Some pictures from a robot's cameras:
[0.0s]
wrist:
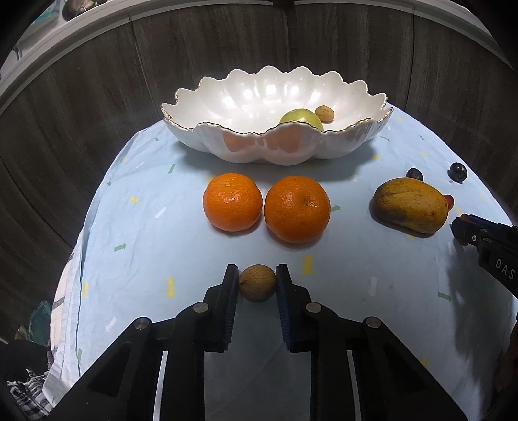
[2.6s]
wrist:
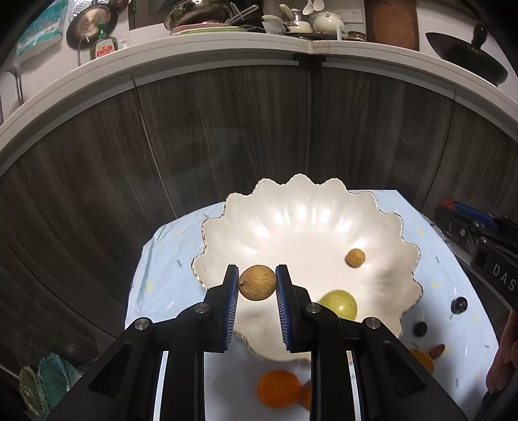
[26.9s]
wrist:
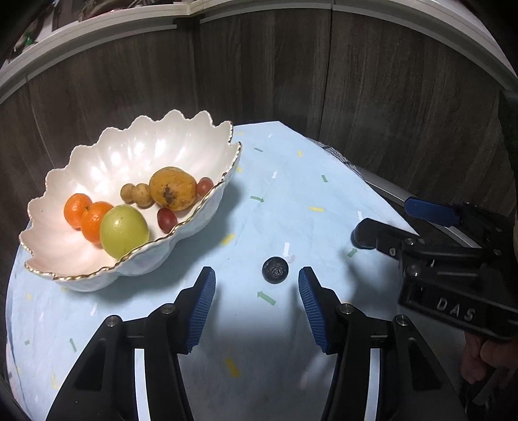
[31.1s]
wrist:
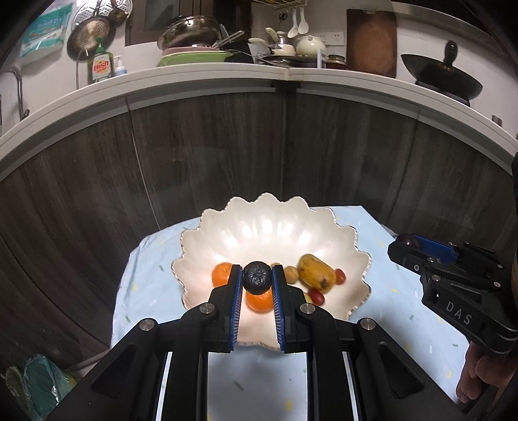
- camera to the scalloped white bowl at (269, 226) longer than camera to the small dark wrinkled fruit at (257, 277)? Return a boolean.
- True
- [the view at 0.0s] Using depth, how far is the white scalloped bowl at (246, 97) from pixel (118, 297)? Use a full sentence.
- The direct distance between the white scalloped bowl at (246, 97) and pixel (118, 297) works out to 34 cm.
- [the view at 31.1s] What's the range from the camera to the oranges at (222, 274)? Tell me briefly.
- The oranges at (222, 274) sit 27 cm from the camera.
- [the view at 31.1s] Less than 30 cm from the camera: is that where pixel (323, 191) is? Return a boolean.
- False
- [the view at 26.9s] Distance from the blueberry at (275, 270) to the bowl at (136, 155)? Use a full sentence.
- The blueberry at (275, 270) lies at a distance from the bowl at (136, 155) of about 27 cm.
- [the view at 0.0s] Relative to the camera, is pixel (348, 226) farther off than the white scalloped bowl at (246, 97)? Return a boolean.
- False
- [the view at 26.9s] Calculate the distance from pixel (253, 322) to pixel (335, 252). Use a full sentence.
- The real-world distance between pixel (253, 322) and pixel (335, 252) is approximately 9 cm.
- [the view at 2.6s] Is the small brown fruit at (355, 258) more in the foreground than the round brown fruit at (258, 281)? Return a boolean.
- False
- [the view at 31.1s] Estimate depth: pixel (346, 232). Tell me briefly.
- Pixel (346, 232) sits 31 cm from the camera.
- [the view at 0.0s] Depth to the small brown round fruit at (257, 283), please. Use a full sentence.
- Looking through the camera, the small brown round fruit at (257, 283) is about 11 cm away.
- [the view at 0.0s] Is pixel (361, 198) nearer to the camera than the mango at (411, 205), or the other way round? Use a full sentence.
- Of the mango at (411, 205) and pixel (361, 198), the camera is closer to the mango at (411, 205).
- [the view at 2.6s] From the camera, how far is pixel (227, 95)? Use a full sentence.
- Relative to the camera, pixel (227, 95) sits at a depth of 35 cm.
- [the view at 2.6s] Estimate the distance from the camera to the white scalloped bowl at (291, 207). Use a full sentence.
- The depth of the white scalloped bowl at (291, 207) is 32 cm.
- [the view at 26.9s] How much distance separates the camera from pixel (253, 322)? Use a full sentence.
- The estimated depth of pixel (253, 322) from the camera is 13 cm.
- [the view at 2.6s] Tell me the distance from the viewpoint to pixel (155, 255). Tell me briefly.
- Pixel (155, 255) has a depth from the camera of 30 cm.
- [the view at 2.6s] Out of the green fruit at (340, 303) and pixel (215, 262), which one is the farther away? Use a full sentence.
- Of the green fruit at (340, 303) and pixel (215, 262), the more remote from the camera is pixel (215, 262).
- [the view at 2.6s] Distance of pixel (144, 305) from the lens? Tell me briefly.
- Along the camera's viewing axis, pixel (144, 305) is 23 cm out.
